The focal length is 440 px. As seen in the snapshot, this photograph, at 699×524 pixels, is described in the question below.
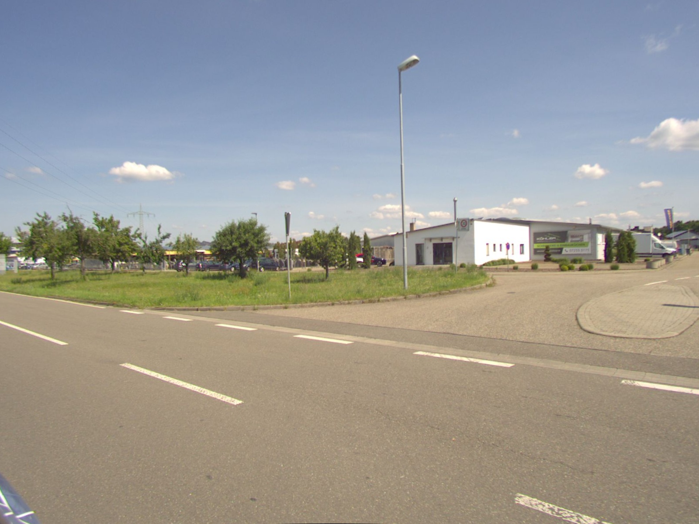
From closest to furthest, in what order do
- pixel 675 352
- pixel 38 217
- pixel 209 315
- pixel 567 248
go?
pixel 675 352 < pixel 209 315 < pixel 38 217 < pixel 567 248

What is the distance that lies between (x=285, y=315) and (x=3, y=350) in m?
6.71

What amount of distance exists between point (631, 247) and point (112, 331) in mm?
50806

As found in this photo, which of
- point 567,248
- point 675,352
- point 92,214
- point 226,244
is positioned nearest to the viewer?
point 675,352

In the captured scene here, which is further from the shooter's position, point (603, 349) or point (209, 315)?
point (209, 315)

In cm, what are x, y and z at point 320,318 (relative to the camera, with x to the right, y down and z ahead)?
(-80, 150, 1205)

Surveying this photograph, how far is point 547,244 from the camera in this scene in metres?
56.9

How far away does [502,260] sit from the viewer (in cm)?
4703

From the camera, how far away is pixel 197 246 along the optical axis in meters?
34.1

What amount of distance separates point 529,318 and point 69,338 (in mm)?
10529

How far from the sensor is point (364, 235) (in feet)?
152

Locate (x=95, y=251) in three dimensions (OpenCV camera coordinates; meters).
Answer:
(-20.02, -0.83, 33.74)

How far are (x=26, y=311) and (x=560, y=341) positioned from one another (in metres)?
17.4

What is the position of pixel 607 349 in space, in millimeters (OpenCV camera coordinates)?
(4259, 1414, 7368)

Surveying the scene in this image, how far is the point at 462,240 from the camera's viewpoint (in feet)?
148

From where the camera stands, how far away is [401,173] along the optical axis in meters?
15.9

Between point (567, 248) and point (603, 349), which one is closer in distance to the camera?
point (603, 349)

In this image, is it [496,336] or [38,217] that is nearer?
[496,336]

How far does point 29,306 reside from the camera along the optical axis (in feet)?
57.2

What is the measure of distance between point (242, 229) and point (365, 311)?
17888 mm

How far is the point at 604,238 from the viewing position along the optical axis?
2295 inches

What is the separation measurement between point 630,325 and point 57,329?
1323 centimetres

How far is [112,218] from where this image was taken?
148 feet
